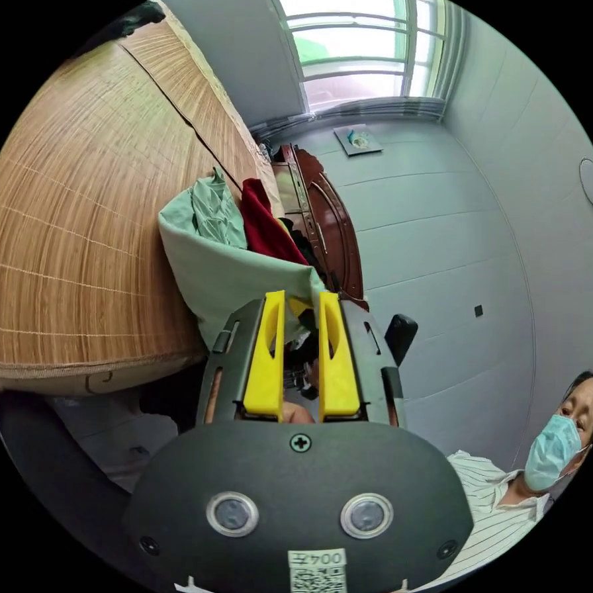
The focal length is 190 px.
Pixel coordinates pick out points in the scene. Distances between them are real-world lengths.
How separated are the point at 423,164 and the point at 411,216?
95.1 centimetres

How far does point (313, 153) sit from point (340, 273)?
1720 mm

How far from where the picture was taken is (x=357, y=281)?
1.747 metres

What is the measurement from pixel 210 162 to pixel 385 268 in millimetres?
1736

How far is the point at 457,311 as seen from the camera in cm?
154.0

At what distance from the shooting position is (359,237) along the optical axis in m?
1.850

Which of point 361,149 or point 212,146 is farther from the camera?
point 361,149

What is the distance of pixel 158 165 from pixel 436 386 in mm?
2539

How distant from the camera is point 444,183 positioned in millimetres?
1677

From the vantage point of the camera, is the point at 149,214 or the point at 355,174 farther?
the point at 355,174

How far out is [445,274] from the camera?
1609mm

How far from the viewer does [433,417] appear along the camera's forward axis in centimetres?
144.1

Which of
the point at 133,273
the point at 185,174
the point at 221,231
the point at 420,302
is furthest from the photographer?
the point at 420,302

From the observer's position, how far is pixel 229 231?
2.156ft

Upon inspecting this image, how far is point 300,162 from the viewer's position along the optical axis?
1.930m

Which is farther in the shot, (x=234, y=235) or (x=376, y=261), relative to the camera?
(x=376, y=261)

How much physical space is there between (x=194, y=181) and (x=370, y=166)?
227.8cm

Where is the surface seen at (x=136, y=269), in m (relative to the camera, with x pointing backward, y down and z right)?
(-0.262, -0.049, -0.292)

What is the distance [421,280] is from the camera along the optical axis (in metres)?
1.669

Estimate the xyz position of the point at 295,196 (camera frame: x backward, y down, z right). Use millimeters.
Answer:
(-1756, -1019, -11)

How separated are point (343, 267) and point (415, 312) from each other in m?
0.868

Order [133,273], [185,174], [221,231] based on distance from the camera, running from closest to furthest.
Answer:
[133,273], [185,174], [221,231]

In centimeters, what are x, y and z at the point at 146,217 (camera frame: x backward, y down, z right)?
(-29.7, -16.7, -31.8)
